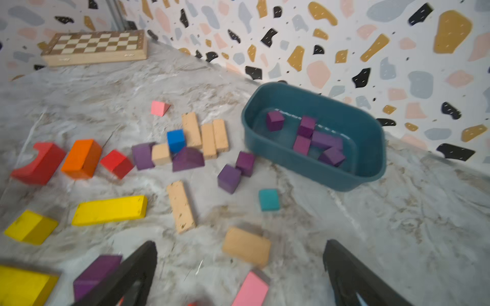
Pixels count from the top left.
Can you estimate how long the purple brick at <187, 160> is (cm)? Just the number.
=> 5.5
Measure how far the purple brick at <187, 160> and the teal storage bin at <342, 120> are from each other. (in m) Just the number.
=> 0.321
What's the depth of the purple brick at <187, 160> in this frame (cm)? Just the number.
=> 29.6
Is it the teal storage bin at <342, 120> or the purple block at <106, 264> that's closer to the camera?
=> purple block
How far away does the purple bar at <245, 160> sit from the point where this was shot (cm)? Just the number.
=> 29.7
